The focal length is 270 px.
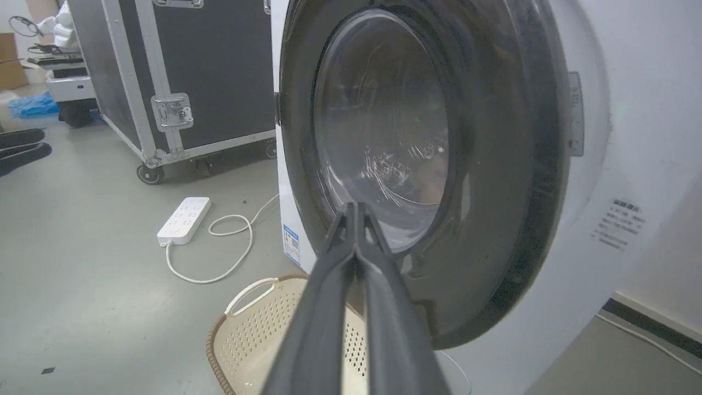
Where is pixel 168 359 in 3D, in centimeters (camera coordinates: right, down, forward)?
(-38.0, 33.9, 54.4)

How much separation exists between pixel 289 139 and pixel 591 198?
45.5 centimetres

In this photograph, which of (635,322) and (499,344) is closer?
(499,344)

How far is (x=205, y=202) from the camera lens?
999 mm

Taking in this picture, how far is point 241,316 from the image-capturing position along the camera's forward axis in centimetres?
50.7

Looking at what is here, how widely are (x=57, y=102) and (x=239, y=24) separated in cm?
137.8

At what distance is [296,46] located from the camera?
42.8cm

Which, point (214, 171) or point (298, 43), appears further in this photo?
point (214, 171)

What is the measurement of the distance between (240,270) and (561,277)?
2.405 feet

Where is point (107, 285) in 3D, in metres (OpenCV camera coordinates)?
(-0.642, 0.235, 0.684)

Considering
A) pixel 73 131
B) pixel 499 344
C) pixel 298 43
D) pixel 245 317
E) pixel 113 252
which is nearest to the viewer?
pixel 499 344

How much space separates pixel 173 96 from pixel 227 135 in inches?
9.98

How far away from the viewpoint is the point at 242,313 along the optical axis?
505 mm

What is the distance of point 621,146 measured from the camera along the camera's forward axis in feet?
0.721

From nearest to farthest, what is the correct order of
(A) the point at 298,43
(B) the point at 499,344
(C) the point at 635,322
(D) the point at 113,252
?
(B) the point at 499,344 < (A) the point at 298,43 < (C) the point at 635,322 < (D) the point at 113,252

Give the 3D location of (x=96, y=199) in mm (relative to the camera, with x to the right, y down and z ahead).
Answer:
(-986, 11, 1004)

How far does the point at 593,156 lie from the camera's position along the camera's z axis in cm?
24.5

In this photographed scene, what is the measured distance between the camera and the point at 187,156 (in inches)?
41.06

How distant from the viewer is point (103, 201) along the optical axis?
1.002 m

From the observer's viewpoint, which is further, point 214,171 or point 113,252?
point 214,171

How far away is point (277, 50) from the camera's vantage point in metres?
0.501

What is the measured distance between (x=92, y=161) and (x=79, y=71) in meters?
0.650

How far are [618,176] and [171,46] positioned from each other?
3.767 feet
